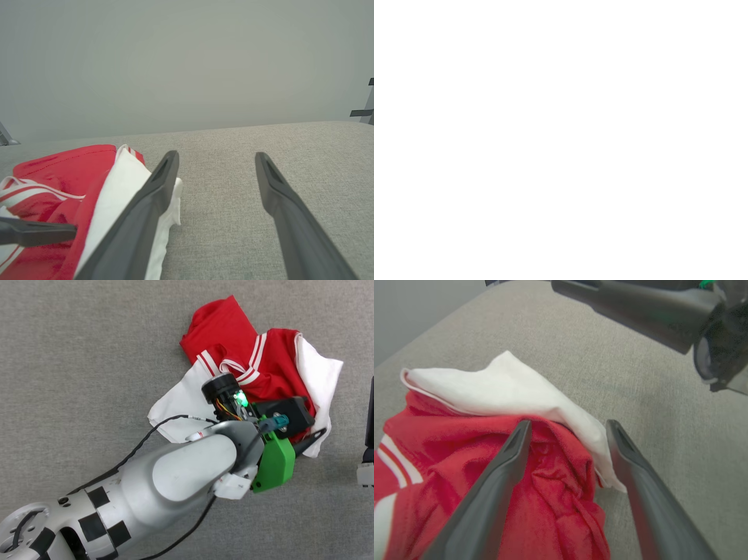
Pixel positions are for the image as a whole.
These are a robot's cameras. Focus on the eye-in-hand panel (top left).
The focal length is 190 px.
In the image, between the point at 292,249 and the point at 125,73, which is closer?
the point at 292,249

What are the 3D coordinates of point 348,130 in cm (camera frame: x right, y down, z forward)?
(29.3, -1.8, 31.1)

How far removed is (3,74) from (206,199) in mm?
727

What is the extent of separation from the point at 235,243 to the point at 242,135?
0.21m

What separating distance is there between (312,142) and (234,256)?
22.5cm

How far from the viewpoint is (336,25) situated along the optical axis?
395mm

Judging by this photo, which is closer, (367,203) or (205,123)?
(367,203)

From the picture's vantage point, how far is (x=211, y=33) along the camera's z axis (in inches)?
17.73

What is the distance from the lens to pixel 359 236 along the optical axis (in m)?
0.15

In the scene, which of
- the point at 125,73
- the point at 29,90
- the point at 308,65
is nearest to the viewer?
the point at 308,65

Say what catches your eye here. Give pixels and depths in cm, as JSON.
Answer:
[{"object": "pale wall", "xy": [194, 57], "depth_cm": 48.7}]

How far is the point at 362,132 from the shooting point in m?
0.30

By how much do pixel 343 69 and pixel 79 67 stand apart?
2.316ft

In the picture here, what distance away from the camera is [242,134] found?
13.37 inches

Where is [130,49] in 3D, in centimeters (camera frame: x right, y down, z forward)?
(-14.2, -23.1, 50.1)

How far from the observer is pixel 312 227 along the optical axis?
0.06m

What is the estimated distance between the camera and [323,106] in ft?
1.64

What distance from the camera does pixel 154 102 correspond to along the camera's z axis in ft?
1.88
